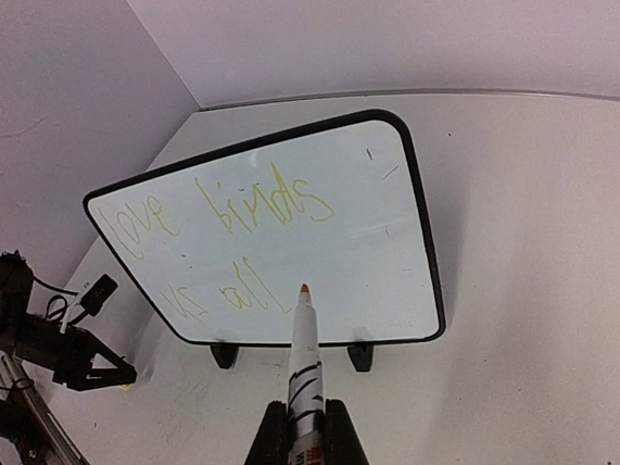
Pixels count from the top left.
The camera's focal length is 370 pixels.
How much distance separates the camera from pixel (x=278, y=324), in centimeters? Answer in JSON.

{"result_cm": 34.7}

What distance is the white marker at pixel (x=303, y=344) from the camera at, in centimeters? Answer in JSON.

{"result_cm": 11.2}

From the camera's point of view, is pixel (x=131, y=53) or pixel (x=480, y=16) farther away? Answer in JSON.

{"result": "pixel (x=131, y=53)"}

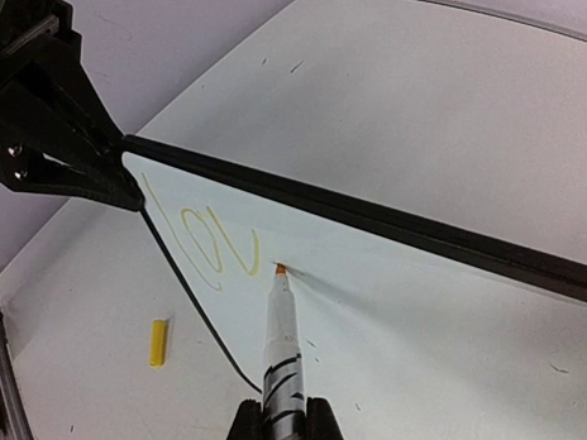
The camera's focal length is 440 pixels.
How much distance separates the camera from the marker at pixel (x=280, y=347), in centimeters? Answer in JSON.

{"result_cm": 10.9}

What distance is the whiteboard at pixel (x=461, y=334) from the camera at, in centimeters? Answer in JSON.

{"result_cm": 10.8}

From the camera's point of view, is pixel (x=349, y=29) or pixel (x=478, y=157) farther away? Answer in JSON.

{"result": "pixel (x=349, y=29)"}

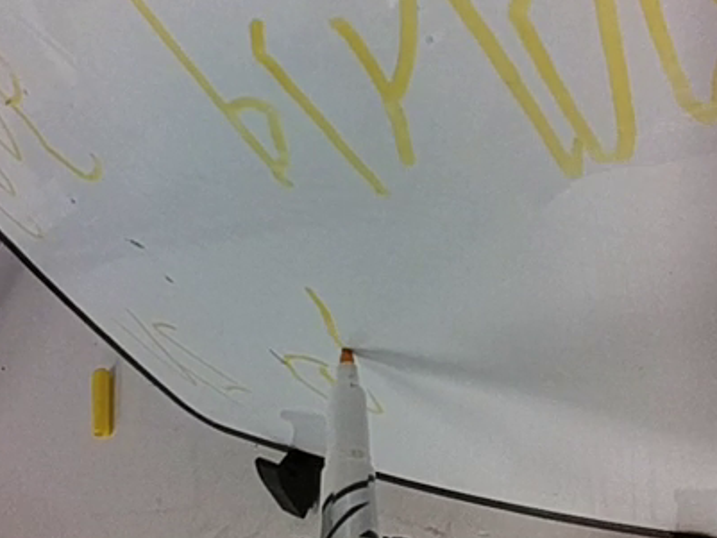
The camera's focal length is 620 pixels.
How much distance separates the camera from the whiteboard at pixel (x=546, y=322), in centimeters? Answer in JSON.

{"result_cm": 10.2}

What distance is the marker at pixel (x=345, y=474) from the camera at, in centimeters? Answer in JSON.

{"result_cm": 10.4}

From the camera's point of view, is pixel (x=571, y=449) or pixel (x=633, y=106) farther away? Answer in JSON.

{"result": "pixel (x=571, y=449)"}

